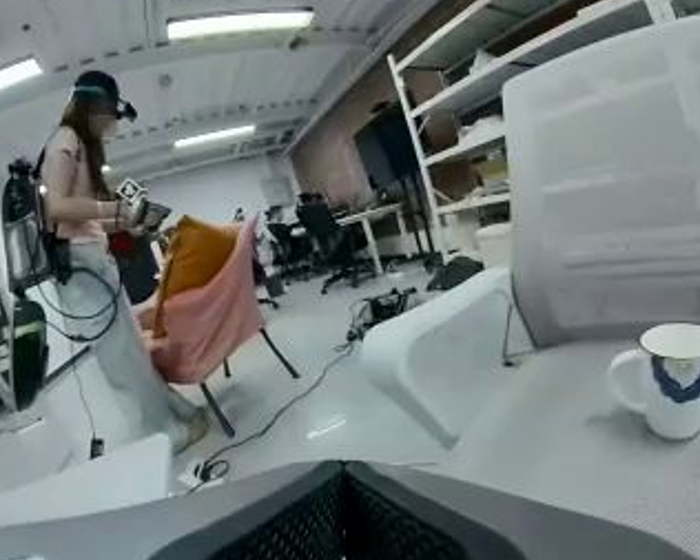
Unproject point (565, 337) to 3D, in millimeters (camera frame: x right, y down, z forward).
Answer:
(345, 90, 478)

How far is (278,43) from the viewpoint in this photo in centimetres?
306.3

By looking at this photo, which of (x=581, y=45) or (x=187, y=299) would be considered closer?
(x=187, y=299)

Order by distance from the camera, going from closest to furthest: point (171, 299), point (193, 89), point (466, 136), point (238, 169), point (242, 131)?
point (171, 299)
point (466, 136)
point (193, 89)
point (242, 131)
point (238, 169)

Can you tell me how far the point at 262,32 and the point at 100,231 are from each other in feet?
9.88

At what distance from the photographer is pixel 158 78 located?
10.196 ft

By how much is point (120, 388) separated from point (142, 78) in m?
3.50

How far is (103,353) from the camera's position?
104.5 centimetres

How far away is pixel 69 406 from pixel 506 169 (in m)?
3.71

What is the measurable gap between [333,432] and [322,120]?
5188 millimetres

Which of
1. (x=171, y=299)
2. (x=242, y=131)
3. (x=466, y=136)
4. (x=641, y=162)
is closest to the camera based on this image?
(x=641, y=162)

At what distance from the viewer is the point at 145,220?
43.50 inches

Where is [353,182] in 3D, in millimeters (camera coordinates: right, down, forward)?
(51, -1468, 4940)

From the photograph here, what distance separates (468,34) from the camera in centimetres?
212.5

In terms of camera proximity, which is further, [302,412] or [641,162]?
[302,412]

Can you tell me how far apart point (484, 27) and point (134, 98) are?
3737 mm

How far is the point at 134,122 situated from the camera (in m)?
3.82

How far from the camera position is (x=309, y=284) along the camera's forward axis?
459.9cm

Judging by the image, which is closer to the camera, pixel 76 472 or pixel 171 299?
pixel 76 472

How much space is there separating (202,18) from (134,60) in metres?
1.00

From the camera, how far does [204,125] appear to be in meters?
4.59

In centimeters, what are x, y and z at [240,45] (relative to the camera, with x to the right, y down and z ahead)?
(-108.2, -236.0, 288.8)

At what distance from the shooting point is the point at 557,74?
0.43 metres
